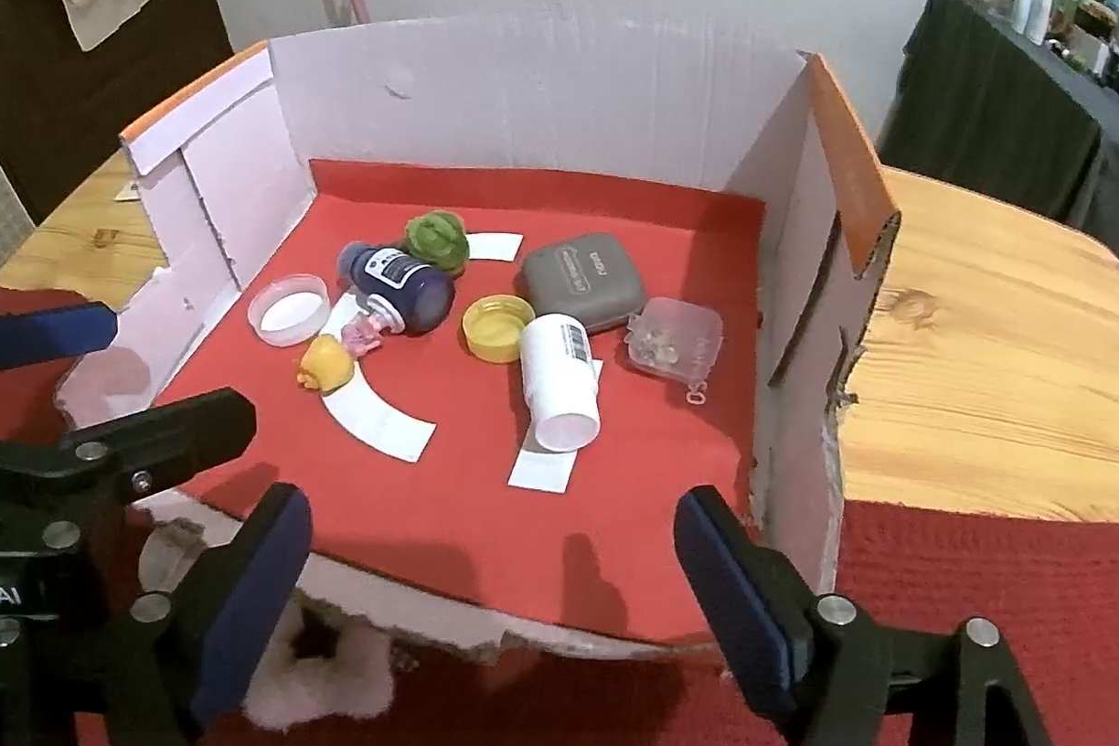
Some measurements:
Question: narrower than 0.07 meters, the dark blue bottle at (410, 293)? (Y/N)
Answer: Y

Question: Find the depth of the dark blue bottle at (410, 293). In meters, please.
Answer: 0.228

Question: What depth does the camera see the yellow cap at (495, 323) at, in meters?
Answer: 0.236

